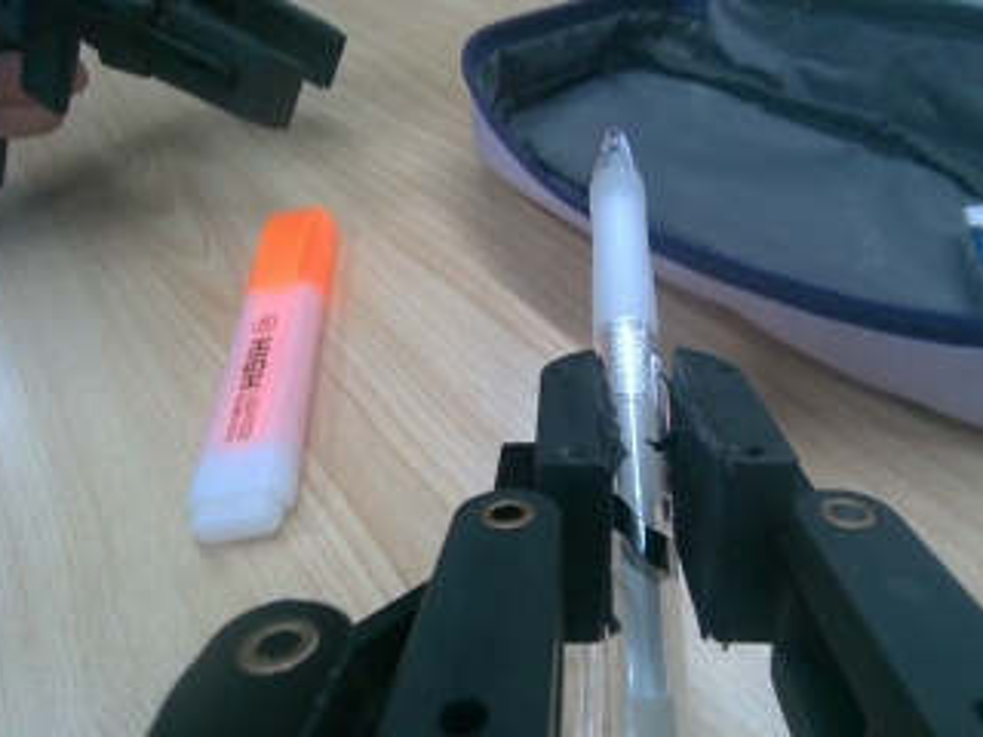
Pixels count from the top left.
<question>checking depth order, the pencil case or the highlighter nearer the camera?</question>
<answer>the highlighter</answer>
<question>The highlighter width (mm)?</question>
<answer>23 millimeters</answer>
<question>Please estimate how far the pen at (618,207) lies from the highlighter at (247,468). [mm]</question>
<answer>114 millimeters</answer>
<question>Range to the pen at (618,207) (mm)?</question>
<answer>117 millimeters</answer>
